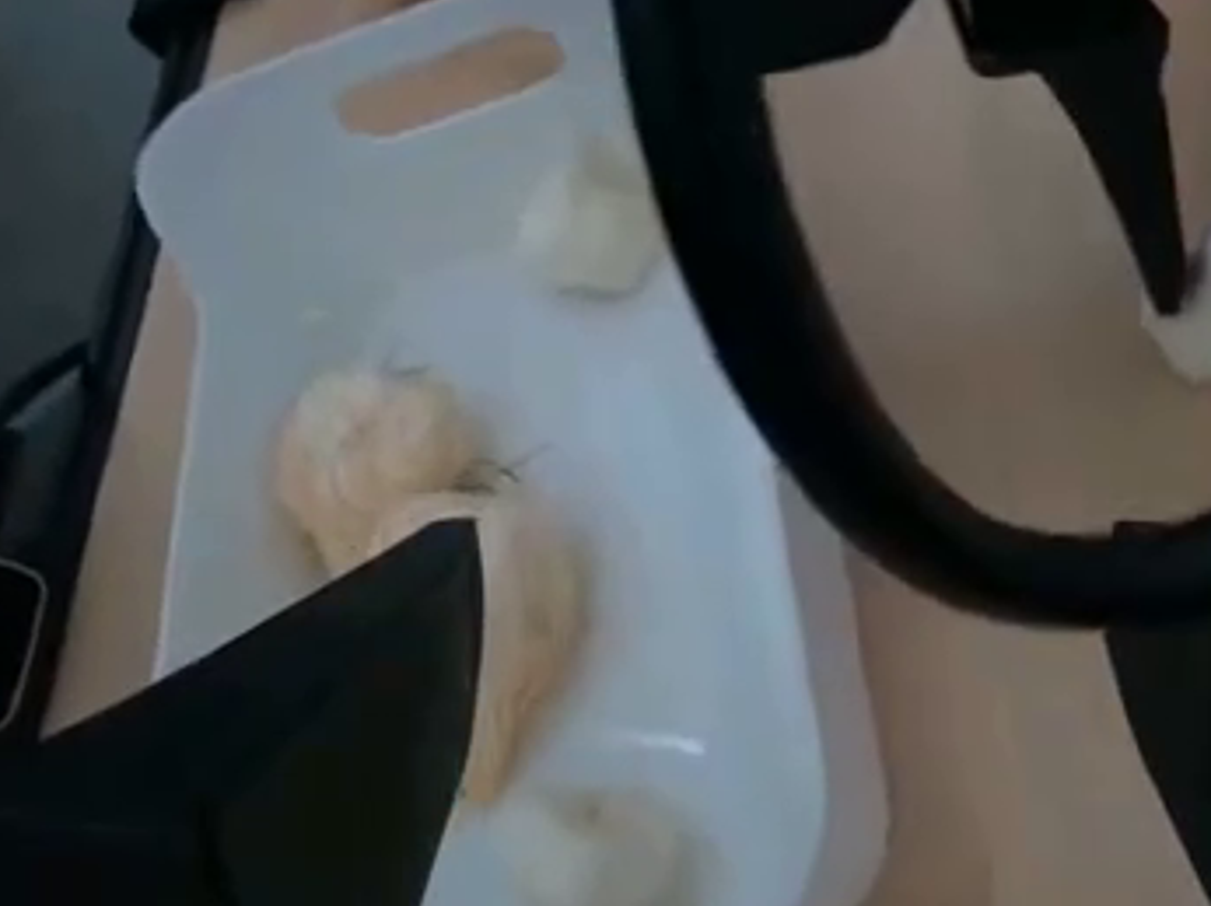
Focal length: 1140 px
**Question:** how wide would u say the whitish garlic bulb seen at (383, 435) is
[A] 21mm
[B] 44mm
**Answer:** B

